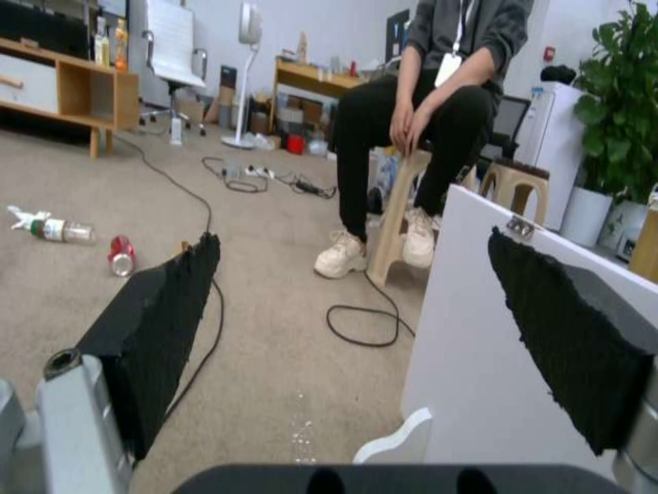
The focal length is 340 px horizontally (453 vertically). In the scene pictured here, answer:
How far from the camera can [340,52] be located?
4.749 m

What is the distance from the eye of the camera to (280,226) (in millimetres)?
1659

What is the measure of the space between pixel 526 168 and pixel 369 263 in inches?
50.11

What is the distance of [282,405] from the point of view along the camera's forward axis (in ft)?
2.318

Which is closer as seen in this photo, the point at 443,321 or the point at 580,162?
the point at 443,321

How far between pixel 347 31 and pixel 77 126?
357.4 cm

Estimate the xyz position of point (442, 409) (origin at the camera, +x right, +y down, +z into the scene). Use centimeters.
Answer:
(18.7, 20.6, 55.4)

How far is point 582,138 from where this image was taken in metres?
3.040

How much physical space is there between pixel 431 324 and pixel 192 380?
0.502 metres

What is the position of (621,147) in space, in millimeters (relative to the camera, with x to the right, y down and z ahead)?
(2477, -623, 2828)

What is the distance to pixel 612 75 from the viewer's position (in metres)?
2.837

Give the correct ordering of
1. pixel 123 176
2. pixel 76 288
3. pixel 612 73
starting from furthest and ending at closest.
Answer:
pixel 612 73 > pixel 123 176 > pixel 76 288

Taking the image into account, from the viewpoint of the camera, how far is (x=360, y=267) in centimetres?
139.3

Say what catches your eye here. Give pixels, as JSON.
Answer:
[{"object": "small clear bottle", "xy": [59, 230]}]

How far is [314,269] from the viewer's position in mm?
1312

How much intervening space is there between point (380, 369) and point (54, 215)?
48.54 inches

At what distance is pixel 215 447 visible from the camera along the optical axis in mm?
590

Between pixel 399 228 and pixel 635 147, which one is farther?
pixel 635 147
